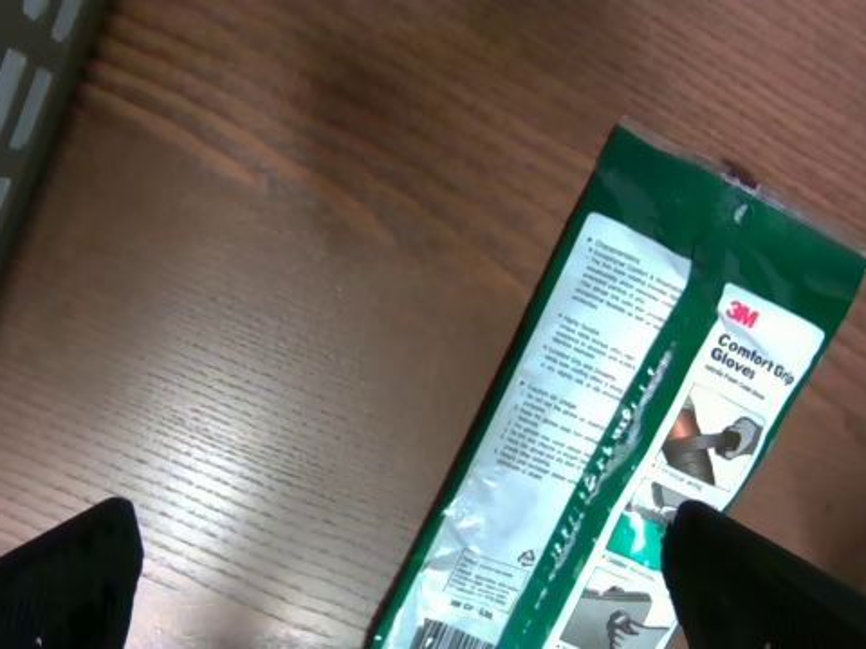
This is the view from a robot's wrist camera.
forward end effector travel left to the packet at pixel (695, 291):
0.169 metres
hand lateral shift for the packet:
0.132 metres to the right
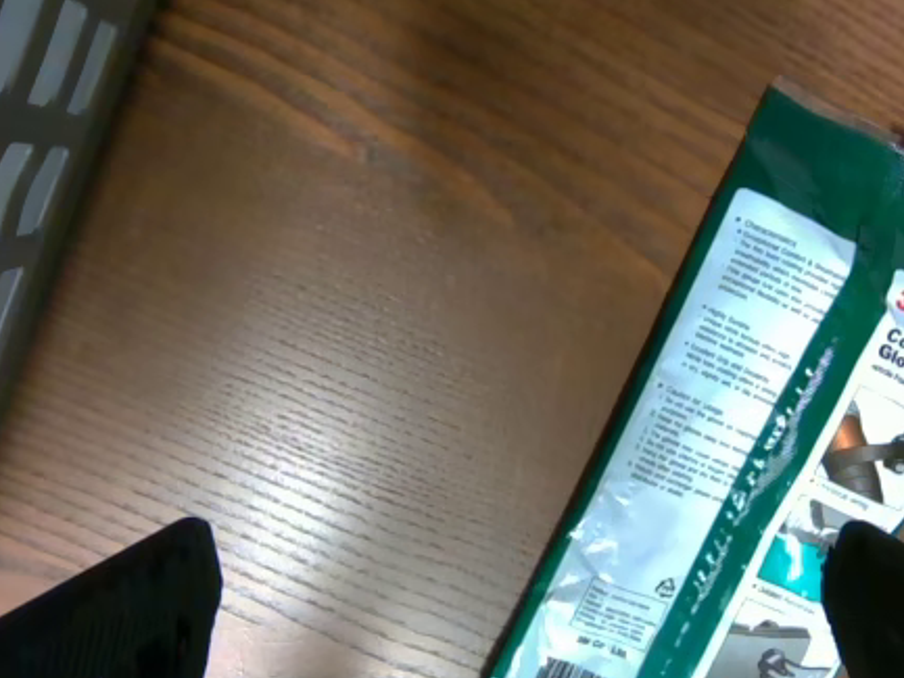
forward end effector travel left to the packet at pixel (861, 276):
0.166 metres
hand lateral shift for the packet at pixel (861, 276):
0.130 metres to the right
